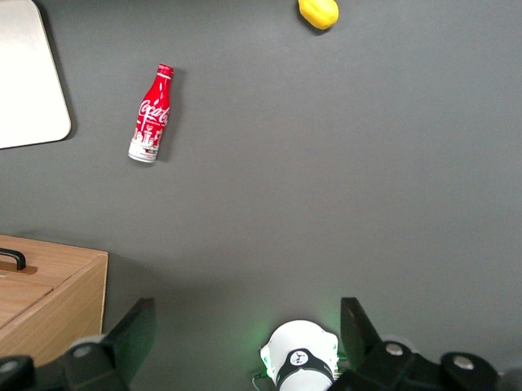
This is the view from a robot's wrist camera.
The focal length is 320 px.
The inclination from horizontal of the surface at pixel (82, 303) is 87 degrees.
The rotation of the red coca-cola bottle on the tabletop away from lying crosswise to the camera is 70 degrees.
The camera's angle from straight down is 12 degrees.
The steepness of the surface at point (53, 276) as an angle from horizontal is 89 degrees.
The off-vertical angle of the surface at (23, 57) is 90 degrees.
